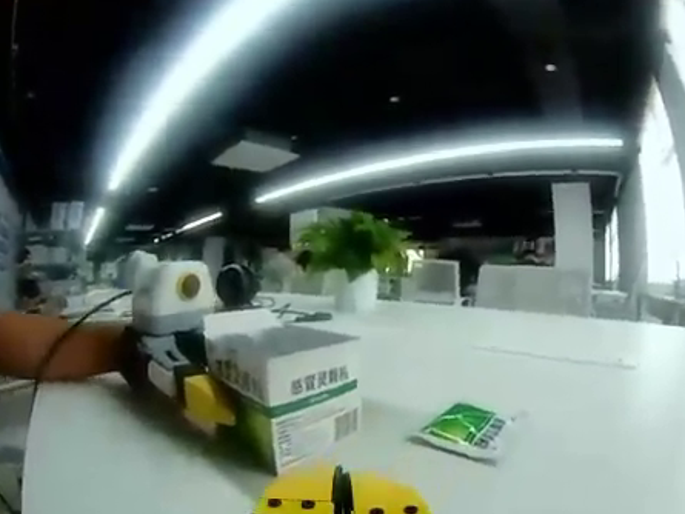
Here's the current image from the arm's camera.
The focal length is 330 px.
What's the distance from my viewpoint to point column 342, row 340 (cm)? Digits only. 20.3
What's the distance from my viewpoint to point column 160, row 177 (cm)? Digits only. 428.4
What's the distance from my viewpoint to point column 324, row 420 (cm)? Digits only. 18.2
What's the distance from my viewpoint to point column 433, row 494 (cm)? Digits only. 13.5
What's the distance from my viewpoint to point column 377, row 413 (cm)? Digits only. 25.3
